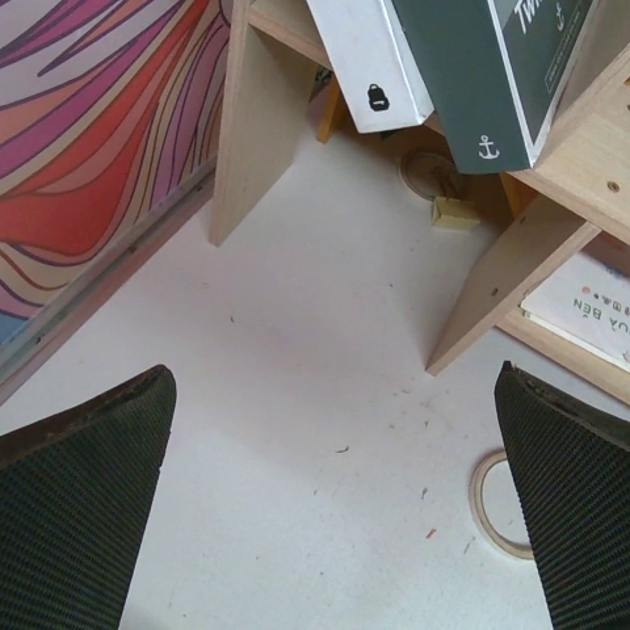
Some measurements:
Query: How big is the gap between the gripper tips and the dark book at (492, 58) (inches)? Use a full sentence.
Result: The gap from the gripper tips to the dark book at (492, 58) is around 6.3 in.
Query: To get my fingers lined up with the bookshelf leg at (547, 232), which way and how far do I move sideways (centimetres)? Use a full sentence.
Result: To be in line with the bookshelf leg at (547, 232), the fingertips should slide 15.3 cm to the right.
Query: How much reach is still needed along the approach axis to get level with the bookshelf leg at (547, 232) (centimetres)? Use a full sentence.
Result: In the gripper's forward direction, the gap from the tips to the bookshelf leg at (547, 232) measures 20.1 cm.
